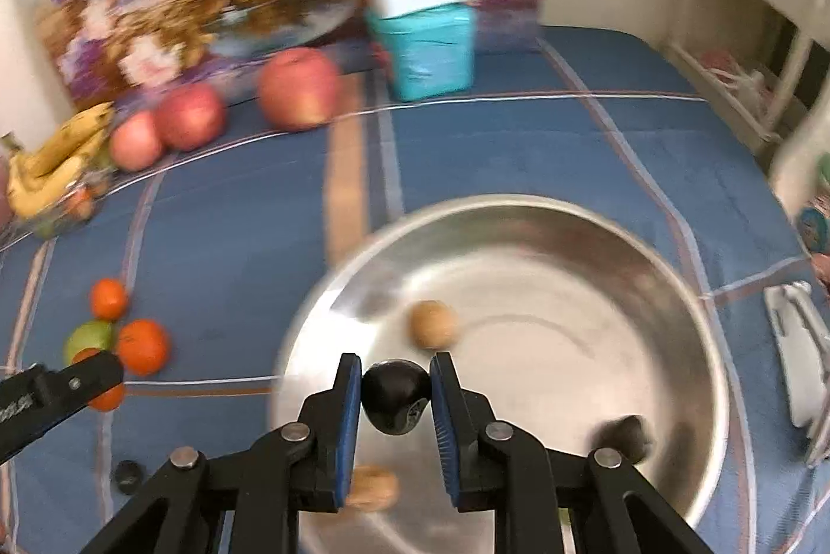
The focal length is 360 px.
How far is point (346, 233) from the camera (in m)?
0.233
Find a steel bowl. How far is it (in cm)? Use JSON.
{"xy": [688, 337], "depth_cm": 14.6}
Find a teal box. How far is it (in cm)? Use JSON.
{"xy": [428, 41], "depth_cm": 25.3}
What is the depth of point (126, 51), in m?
0.276
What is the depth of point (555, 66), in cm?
31.3
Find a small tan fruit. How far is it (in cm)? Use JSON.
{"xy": [433, 324], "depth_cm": 18.1}
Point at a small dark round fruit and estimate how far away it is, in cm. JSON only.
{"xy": [397, 396], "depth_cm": 11.2}
